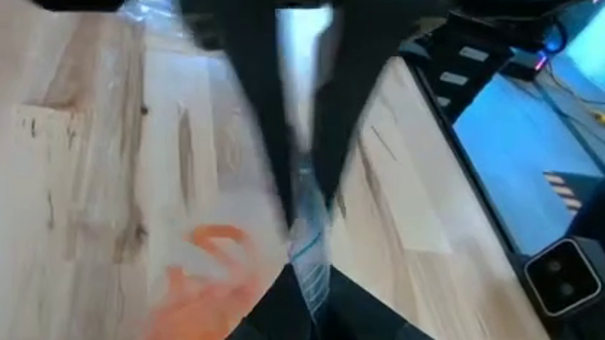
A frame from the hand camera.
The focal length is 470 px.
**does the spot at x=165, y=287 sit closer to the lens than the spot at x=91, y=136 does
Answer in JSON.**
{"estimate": true}

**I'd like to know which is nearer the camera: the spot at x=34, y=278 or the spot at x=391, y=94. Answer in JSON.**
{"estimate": "spot at x=34, y=278"}

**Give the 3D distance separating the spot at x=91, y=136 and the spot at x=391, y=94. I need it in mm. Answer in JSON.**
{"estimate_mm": 295}

